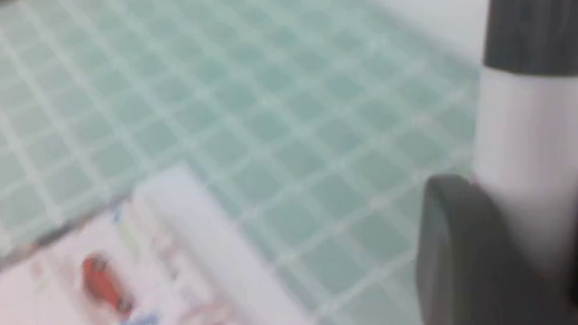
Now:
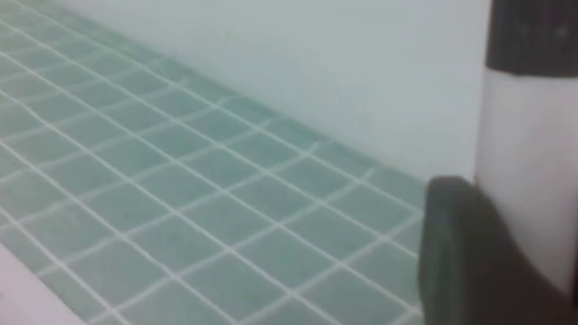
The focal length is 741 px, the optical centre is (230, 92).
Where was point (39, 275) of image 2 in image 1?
[275, 266]
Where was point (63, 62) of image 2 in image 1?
[277, 17]
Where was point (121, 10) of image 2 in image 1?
out of view
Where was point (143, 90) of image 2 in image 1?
[350, 49]
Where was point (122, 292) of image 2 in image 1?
[339, 287]
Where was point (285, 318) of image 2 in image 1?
hidden
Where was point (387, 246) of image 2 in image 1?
hidden
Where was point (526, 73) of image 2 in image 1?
moved
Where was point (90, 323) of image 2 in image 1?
[316, 316]
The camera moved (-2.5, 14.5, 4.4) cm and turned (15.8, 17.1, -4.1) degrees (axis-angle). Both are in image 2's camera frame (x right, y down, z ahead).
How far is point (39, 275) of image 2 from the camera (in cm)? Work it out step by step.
In image 1: (275, 266)
Lens distortion: small
Corrected for the turn = (275, 266) rotated by (-15.8, -17.1, 4.1) degrees = (18, 509)
Parallax in y = 509 - 275 = 234 px
Pixels from centre = 509 - 92 = 417 px
Depth = (focal length * move down - pixels from centre * move ahead) / parallax = (741 * 14.5 - 417 * 4.4) / 234 = (10744.5 - 1834.8) / 234 = 8909.7 / 234 = 38.1 cm
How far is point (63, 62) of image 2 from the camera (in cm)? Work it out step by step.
In image 1: (277, 17)
Lens distortion: small
Corrected for the turn = (277, 17) rotated by (-15.8, -17.1, 4.1) degrees = (48, 221)
Parallax in y = 221 - 62 = 159 px
Pixels from centre = 221 - 92 = 129 px
Depth = (focal length * move down - pixels from centre * move ahead) / parallax = (741 * 14.5 - 129 * 4.4) / 159 = (10744.5 - 567.6) / 159 = 10176.9 / 159 = 64.0 cm
